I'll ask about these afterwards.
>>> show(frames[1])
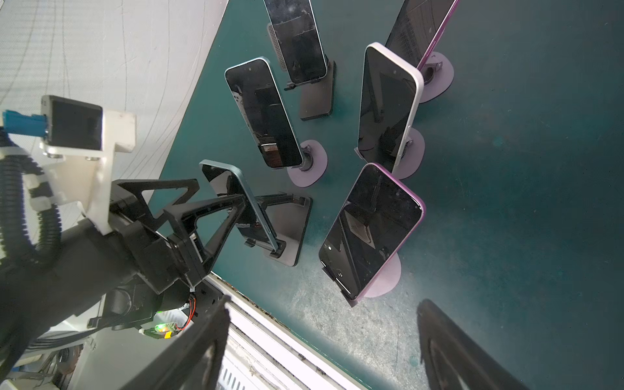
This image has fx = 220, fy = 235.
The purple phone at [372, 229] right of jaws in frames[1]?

yes

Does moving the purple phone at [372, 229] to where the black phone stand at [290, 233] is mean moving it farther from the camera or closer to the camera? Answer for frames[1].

farther

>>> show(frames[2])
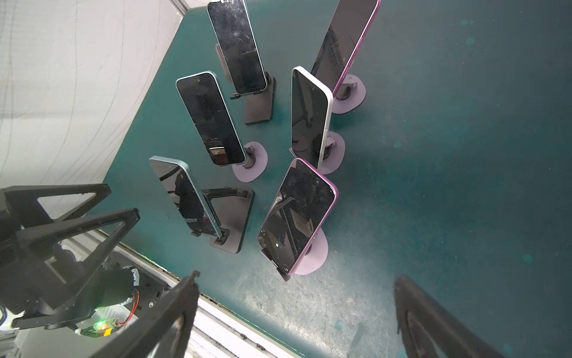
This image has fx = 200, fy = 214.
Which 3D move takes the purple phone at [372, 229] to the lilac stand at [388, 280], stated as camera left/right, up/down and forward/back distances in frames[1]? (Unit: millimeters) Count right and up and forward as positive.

[41, -80, 82]

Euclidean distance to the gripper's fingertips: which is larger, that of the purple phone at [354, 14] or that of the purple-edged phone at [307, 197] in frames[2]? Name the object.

purple phone

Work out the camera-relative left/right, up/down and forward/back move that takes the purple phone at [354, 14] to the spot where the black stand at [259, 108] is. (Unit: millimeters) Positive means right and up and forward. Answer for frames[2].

[-169, -80, 165]

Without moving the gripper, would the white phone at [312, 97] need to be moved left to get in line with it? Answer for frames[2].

yes

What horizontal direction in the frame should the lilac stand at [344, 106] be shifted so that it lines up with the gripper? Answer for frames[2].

left

